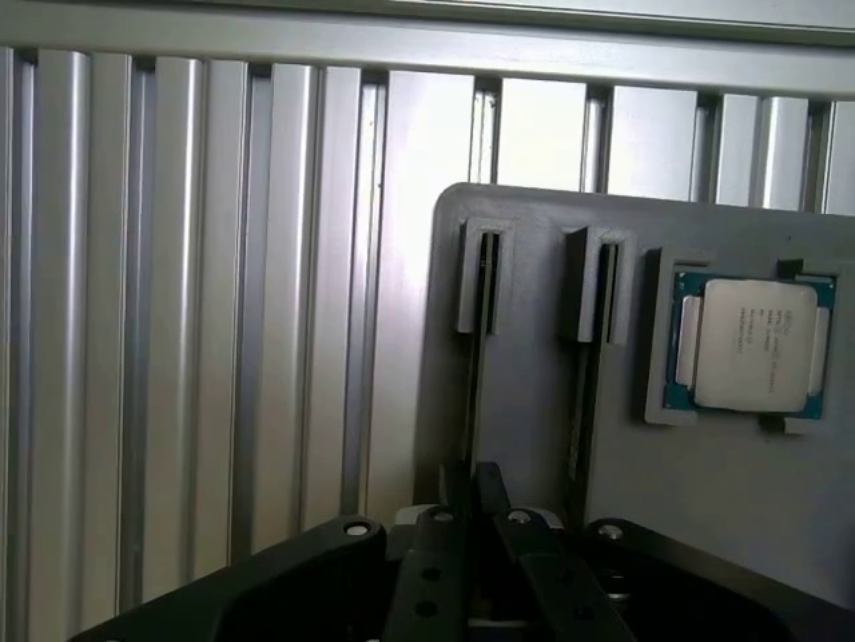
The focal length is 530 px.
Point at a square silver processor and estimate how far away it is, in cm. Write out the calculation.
Pixel: (755, 364)
Edge pixels: (753, 411), (759, 280)
Apparent size = sqrt((759 - 753)^2 + (411 - 280)^2) = 131 px
True size ≈ 4.1 cm
Depth = focal length * true size / apparent size = 530 * 4.1 / 131 = 16.6 cm
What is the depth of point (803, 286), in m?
0.164
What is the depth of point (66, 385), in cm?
18.4
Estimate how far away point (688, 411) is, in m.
0.168
